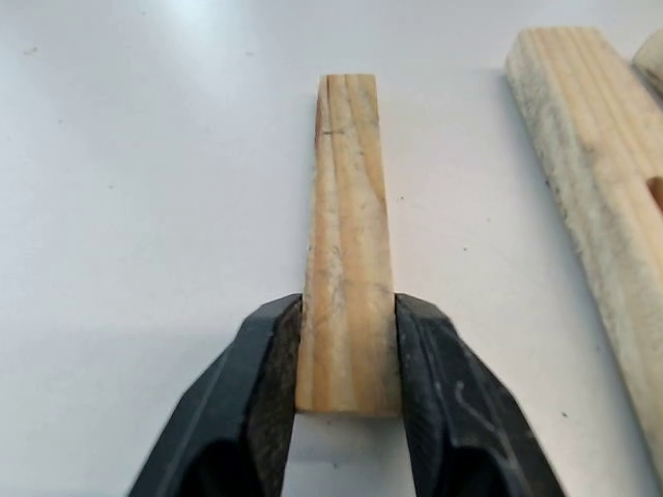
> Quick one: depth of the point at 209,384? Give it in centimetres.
6
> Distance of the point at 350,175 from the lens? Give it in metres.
0.12
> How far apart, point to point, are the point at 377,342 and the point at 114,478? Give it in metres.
0.08
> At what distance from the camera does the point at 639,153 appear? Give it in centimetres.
11
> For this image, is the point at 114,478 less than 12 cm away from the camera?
Yes
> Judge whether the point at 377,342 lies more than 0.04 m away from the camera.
Yes
